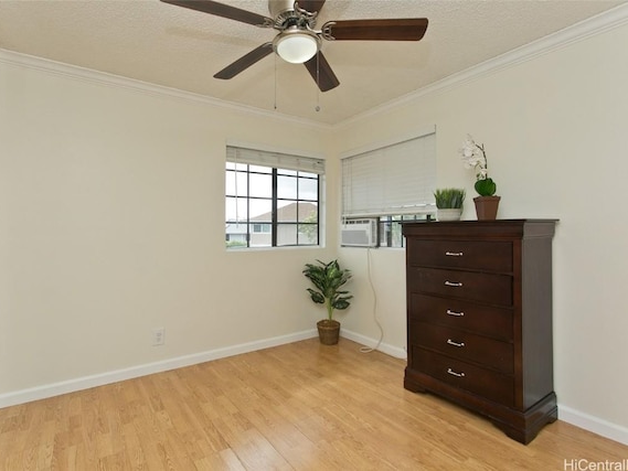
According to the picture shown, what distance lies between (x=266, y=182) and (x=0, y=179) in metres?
2.06

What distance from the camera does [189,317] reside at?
3.02m

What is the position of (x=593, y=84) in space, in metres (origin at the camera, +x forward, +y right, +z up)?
(2.09, 1.61, 0.87)

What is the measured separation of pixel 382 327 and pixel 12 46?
11.6 feet

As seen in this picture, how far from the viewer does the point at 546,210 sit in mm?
2277

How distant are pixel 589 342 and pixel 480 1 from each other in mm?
1998

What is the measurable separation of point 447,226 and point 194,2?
6.04 ft

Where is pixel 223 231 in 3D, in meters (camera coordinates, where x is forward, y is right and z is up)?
(3.19, -0.83, 0.04)

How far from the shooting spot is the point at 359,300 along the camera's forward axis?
11.9 feet

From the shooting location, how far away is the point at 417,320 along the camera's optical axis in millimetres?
2521

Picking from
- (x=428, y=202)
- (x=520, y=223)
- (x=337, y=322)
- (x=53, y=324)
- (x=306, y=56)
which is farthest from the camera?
(x=337, y=322)

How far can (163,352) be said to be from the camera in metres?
2.89

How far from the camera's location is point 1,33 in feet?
6.72

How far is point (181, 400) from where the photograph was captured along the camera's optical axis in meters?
2.37

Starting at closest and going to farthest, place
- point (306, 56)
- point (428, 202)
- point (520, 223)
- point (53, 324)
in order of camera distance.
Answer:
point (306, 56) < point (520, 223) < point (53, 324) < point (428, 202)

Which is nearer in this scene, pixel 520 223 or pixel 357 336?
pixel 520 223

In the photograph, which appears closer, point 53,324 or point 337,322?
point 53,324

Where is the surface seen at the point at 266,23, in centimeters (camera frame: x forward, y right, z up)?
(157, -21, 95)

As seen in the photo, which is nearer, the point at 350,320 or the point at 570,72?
the point at 570,72

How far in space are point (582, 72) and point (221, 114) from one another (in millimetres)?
2653

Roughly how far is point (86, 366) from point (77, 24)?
230 centimetres

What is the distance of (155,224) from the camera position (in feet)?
9.29

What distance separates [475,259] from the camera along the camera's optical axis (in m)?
2.17
